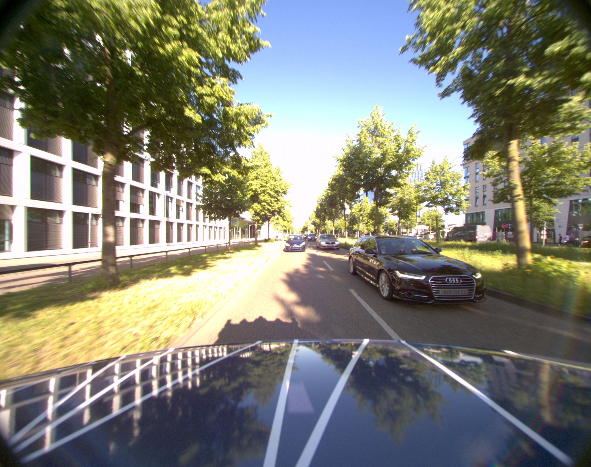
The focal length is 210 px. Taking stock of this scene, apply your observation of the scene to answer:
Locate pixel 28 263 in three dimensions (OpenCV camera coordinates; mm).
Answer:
(-15717, 1602, 12145)

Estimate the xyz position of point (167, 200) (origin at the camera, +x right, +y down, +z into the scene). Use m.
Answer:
(-17.41, -4.76, 28.04)

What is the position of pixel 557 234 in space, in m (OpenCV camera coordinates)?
(42.32, -0.25, 33.67)

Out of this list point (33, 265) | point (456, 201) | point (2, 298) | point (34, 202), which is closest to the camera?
point (2, 298)

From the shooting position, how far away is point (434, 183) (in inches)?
1016

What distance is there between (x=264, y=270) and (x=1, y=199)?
16.4 m

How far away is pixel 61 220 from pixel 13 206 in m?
2.92

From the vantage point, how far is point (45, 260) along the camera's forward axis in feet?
42.9

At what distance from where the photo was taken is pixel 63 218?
51.0ft

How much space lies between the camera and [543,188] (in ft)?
50.8

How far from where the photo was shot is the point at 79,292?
5.76m

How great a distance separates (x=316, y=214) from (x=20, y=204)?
46.9 metres

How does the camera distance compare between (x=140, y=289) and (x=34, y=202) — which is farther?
(x=34, y=202)

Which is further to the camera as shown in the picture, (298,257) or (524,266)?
(298,257)

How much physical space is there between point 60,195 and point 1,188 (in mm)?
3001

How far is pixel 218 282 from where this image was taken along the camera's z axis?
699 cm

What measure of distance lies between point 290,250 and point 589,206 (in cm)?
10278

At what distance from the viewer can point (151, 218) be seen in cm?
2432

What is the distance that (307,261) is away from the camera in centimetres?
1209

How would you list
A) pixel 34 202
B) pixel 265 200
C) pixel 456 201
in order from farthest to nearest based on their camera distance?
1. pixel 456 201
2. pixel 265 200
3. pixel 34 202

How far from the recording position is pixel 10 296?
6.04 m

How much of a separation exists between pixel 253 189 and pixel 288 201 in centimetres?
1412

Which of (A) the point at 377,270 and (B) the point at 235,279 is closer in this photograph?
(A) the point at 377,270
